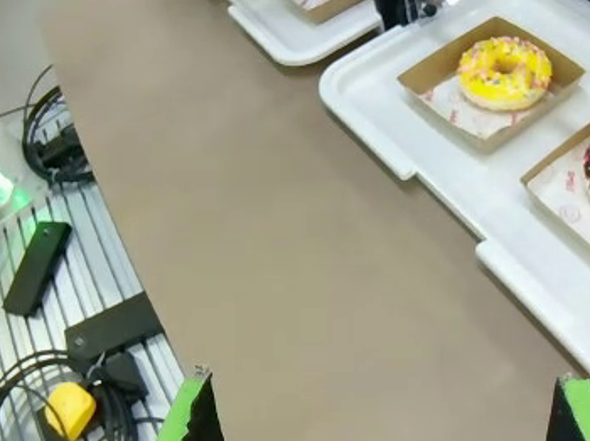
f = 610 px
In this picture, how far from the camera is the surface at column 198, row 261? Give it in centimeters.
Roughly 58.3 cm.
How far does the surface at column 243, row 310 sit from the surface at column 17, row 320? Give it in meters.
Roughly 0.448 m.
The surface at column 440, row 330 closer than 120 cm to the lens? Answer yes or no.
Yes.
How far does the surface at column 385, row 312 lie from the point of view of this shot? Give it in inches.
Roughly 19.5 in.
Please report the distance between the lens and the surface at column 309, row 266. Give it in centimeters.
Roughly 54.2 cm.
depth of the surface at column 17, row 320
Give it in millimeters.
Roughly 807 mm.
